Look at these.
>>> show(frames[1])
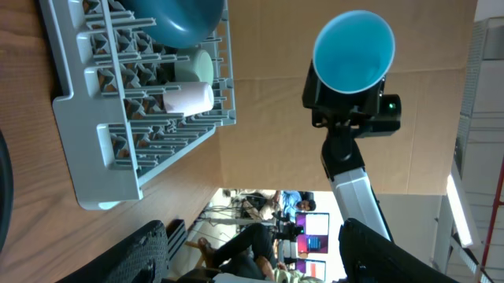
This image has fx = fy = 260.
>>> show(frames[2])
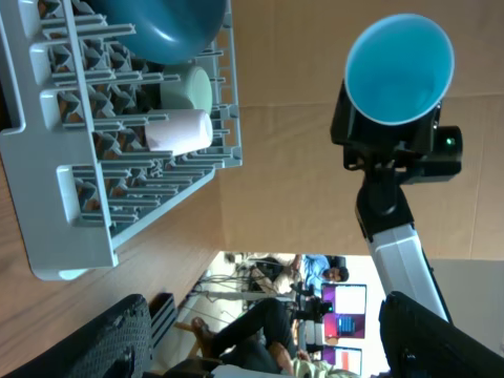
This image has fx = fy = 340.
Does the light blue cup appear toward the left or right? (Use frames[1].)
Right.
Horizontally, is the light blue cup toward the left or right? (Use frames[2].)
Right.
